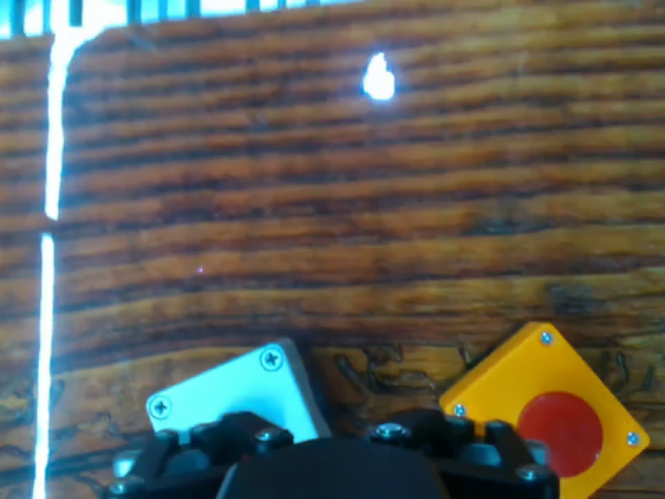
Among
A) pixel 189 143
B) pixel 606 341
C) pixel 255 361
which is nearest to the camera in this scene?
pixel 255 361

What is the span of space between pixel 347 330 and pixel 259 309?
0.057 metres

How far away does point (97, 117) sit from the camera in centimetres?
41.8

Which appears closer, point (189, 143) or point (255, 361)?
point (255, 361)

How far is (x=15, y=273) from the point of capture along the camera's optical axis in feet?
1.354

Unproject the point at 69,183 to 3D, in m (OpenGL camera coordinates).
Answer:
(-0.172, 0.043, -0.415)

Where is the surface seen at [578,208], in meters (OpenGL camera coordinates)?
(0.154, 0.026, -0.391)

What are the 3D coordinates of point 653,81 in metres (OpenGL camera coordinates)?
(0.203, 0.106, -0.393)

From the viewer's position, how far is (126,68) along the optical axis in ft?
1.374

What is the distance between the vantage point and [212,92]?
413mm

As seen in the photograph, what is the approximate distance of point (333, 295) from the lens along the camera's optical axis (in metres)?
0.397

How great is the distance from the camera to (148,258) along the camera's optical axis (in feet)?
1.338

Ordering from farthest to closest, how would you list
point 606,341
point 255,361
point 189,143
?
point 189,143, point 606,341, point 255,361

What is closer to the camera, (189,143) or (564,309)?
(564,309)

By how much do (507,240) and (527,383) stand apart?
10.4cm

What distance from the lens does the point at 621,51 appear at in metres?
0.396

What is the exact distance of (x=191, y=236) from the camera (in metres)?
0.407

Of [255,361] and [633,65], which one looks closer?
[255,361]

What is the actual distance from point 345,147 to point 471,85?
90 millimetres

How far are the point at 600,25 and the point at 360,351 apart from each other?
10.15 inches

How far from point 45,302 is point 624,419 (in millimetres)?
350

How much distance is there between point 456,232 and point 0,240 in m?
0.296

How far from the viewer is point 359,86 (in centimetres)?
40.7
